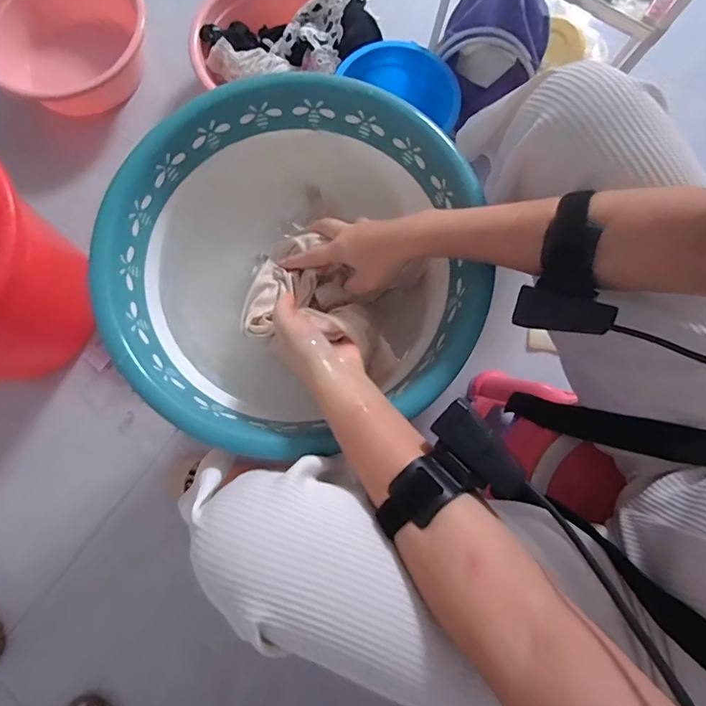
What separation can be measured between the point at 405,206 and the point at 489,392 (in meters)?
0.35

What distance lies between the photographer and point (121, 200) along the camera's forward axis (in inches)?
16.28

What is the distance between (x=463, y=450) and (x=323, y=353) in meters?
0.13

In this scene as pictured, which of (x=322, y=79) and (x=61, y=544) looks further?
(x=61, y=544)

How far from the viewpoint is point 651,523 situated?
0.38m

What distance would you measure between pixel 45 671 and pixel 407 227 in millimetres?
912

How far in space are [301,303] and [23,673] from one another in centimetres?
76.9

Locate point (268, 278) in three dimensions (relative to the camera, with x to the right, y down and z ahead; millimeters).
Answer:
(-93, -83, 478)

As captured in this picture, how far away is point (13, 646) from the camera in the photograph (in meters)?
0.74

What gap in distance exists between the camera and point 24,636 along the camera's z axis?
2.523ft

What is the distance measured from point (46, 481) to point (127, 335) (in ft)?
2.91

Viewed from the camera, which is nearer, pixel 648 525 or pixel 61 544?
pixel 648 525

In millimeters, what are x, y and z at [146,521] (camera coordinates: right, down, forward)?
(-548, 441, 1177)

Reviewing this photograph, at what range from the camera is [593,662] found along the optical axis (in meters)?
0.24

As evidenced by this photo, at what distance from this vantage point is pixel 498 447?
32.0 centimetres

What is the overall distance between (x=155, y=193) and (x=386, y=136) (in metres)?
0.25

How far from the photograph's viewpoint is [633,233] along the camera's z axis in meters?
0.31

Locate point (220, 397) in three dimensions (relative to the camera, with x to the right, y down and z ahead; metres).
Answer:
(-0.134, 0.043, 0.446)

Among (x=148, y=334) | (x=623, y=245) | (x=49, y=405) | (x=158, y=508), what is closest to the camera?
(x=623, y=245)

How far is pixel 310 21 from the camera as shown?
771 millimetres

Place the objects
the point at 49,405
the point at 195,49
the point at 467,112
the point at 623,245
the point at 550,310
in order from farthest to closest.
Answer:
1. the point at 49,405
2. the point at 467,112
3. the point at 195,49
4. the point at 550,310
5. the point at 623,245

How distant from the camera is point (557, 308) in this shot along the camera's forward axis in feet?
1.17

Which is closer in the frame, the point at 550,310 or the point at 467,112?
the point at 550,310
